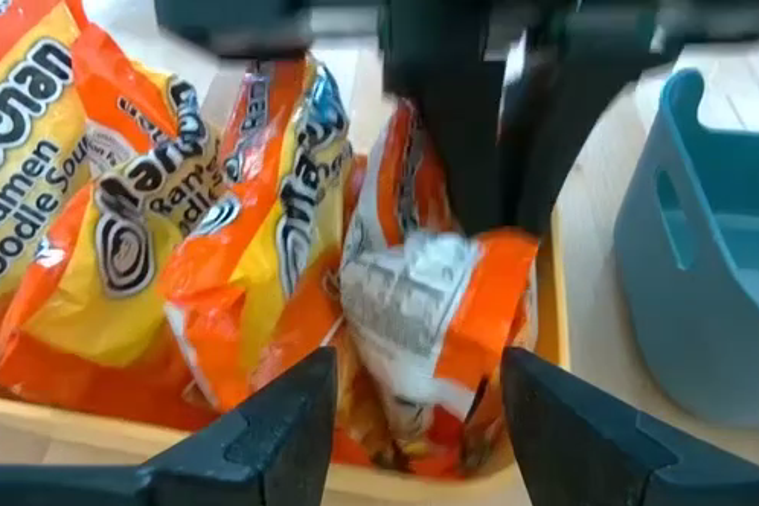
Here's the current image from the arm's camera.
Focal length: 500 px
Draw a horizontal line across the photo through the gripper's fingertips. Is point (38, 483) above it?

no

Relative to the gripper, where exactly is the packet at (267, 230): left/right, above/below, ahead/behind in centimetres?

left by 3.5cm, up by 2.6cm and forward by 1.8cm

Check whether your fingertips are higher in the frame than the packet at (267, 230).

no

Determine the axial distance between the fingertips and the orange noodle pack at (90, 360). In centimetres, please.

1.0cm

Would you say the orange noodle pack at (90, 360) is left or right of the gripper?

left

